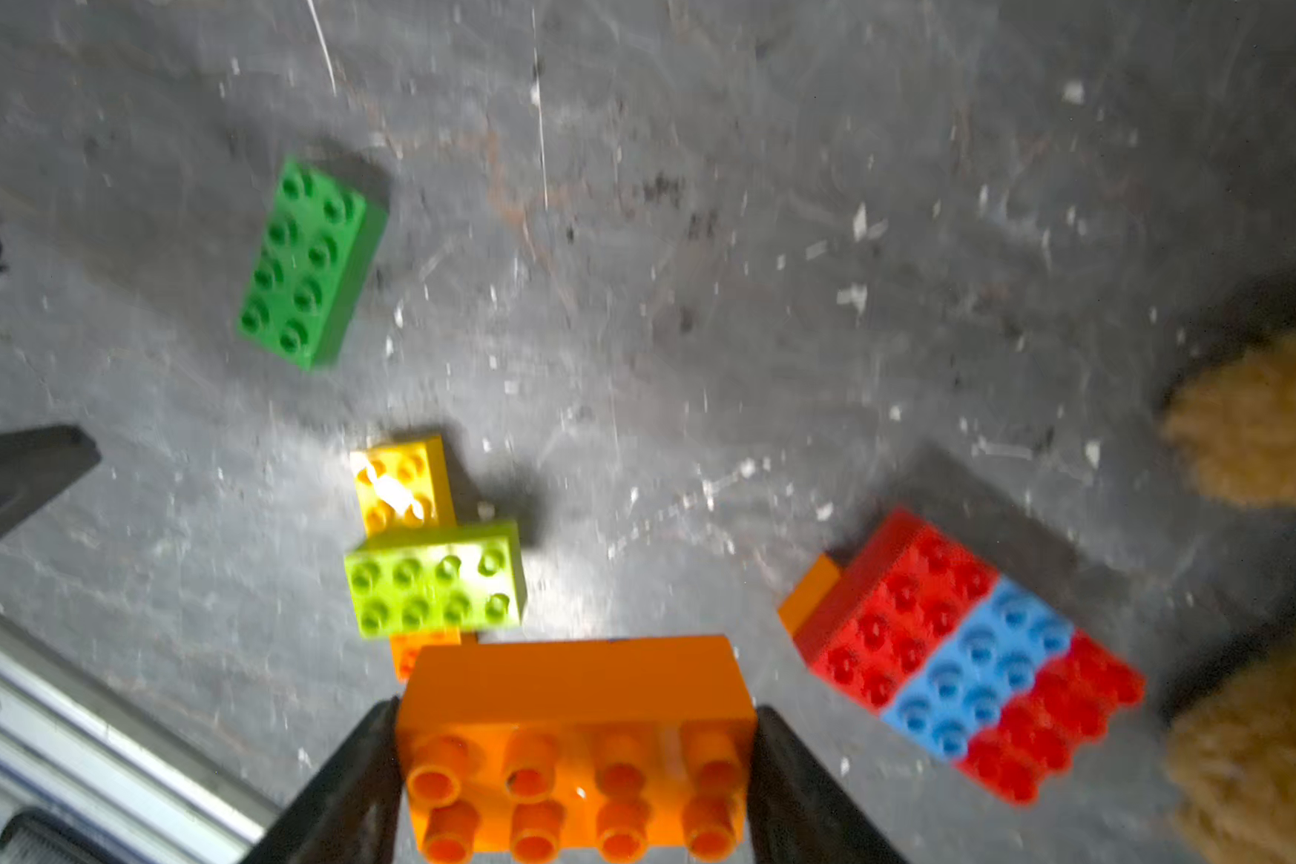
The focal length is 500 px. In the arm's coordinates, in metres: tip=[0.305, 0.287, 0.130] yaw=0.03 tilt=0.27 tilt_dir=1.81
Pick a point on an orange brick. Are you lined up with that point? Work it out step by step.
Orange brick: pixel (587, 743)
Spot straight below the gripper: (584, 727)
Error right in the image ≈ 0.001 m
Error up in the image ≈ 0.005 m (measured in the arm's xy plane; from this camera angle, the point appears below the landing spot)
Image right, in the arm's axes = (cos(yaw), sin(yaw)) = (cos(0.03), sin(0.03)) = (1.000, 0.030)
Image up, in the arm's axes = (-sin(yaw), cos(yaw)) = (-0.030, 1.000)
Move = error right · image right + error up · image up = 0.001 · (1.000, 0.030) + 0.005 · (-0.030, 1.000) = (0.001, 0.005) m
Target = tip + move = (0.305, 0.287) + (0.001, 0.005) = (0.306, 0.292) m
Length of the move = √(0.001² + 0.005²) = 0.005 m
Lined up (within 0.02 m)? 0.005 < 0.02, so yes
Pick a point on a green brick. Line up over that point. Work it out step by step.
Green brick: pixel (326, 224)
Spot straight below the gripper: (584, 727)
Error right in the image ≈ -0.100 m
Error up in the image ≈ 0.104 m
Image right, in the arm's axes = (cos(yaw), sin(yaw)) = (cos(0.03), sin(0.03)) = (1.000, 0.030)
Image up, in the arm's axes = (-sin(yaw), cos(yaw)) = (-0.030, 1.000)
Move = error right · image right + error up · image up = -0.100 · (1.000, 0.030) + 0.104 · (-0.030, 1.000) = (-0.103, 0.101) m
Target = tip + move = (0.305, 0.287) + (-0.103, 0.101) = (0.202, 0.388) m
Length of the move = √((-0.103)² + 0.101²) = 0.144 m
Lined up to begin with (within 0.02 m)? 0.144 ≥ 0.02, so no
